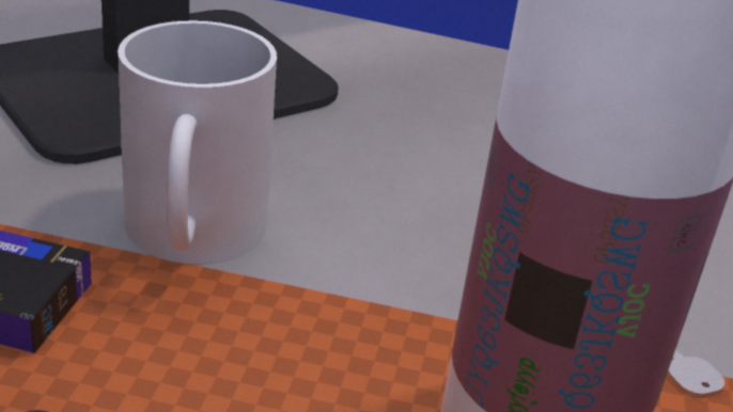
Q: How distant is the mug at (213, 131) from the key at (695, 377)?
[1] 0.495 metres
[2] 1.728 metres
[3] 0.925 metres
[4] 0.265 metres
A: [4] 0.265 metres
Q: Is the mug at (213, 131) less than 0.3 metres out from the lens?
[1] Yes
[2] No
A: [2] No
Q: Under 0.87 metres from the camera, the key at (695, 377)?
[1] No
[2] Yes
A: [2] Yes
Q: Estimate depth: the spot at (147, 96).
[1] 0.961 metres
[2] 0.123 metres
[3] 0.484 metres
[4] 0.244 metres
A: [3] 0.484 metres
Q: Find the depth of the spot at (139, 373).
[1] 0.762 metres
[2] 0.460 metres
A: [2] 0.460 metres
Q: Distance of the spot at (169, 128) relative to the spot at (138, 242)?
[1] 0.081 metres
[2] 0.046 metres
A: [1] 0.081 metres
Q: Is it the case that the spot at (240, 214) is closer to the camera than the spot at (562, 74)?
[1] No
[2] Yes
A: [1] No
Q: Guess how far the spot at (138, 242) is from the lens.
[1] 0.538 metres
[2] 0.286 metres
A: [1] 0.538 metres
